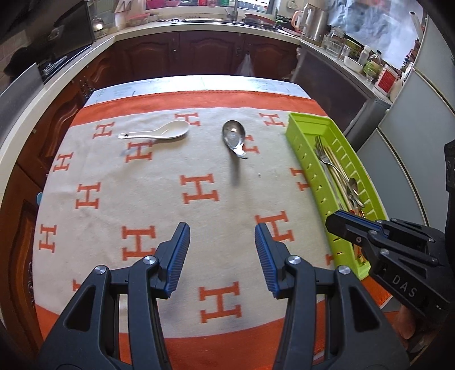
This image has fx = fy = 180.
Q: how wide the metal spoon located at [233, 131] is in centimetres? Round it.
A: 4 cm
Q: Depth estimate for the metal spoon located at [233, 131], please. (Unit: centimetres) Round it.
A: Somewhere near 30 cm.
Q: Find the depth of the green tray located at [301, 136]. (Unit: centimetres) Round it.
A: It's roughly 27 cm from the lens.
